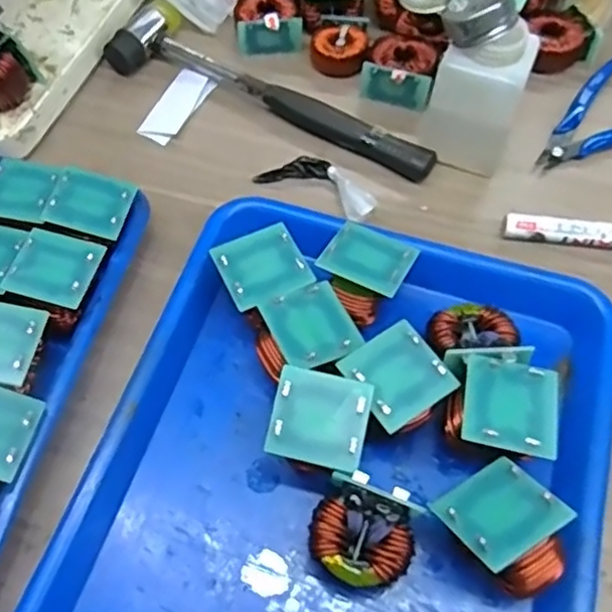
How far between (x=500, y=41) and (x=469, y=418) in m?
0.23

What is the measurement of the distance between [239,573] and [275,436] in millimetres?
74

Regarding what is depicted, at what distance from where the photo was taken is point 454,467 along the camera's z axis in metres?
0.37

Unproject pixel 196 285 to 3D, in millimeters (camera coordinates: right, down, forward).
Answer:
(-66, -12, 396)

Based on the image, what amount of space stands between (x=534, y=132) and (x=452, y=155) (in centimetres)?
6.9

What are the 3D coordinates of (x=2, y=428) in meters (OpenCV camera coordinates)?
(-0.152, 0.061, 0.322)

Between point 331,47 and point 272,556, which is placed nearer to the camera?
point 272,556

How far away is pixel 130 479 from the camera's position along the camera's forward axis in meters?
0.35

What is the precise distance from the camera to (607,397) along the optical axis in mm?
372

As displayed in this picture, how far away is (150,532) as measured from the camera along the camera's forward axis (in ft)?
1.12

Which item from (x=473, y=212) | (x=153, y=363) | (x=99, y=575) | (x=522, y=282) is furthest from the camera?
(x=473, y=212)

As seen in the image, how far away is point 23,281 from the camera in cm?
37.0

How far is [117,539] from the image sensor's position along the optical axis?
33.7 centimetres

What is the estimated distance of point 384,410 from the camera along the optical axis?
336 millimetres

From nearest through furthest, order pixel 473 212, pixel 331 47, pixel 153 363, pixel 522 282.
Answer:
1. pixel 153 363
2. pixel 522 282
3. pixel 473 212
4. pixel 331 47

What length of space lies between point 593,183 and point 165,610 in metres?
0.40

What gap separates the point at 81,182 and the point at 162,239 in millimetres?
70

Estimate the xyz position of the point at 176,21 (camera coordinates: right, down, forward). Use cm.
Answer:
(-10.8, -23.5, 55.0)

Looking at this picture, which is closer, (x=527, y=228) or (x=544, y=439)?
(x=544, y=439)

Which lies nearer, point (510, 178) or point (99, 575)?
point (99, 575)

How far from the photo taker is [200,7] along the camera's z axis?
548 millimetres

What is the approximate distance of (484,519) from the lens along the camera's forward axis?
1.033ft

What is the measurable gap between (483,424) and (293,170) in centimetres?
22.8
